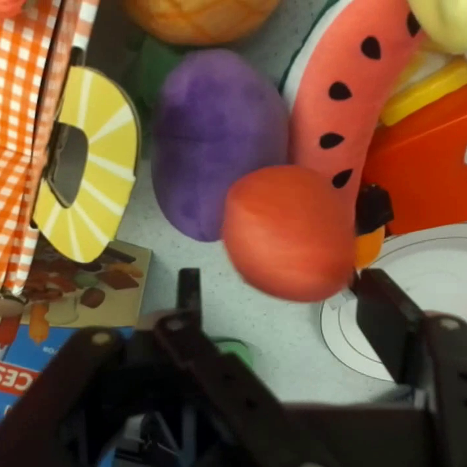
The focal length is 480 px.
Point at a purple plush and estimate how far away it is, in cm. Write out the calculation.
Position in the image: (217, 140)
Endpoints: (156, 199), (264, 75)
Span in the image = √((264 - 156)² + (199 - 75)²) = 164 px
Actual span ≈ 7.1 cm
Distance from the camera = focal length × actual span / span in the image = 480 × 7.1 / 164 = 20.8 cm
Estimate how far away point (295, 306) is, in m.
0.365
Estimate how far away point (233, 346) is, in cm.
38.8
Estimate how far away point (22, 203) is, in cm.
26.3
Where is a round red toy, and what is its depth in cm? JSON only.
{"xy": [289, 232], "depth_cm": 15.1}
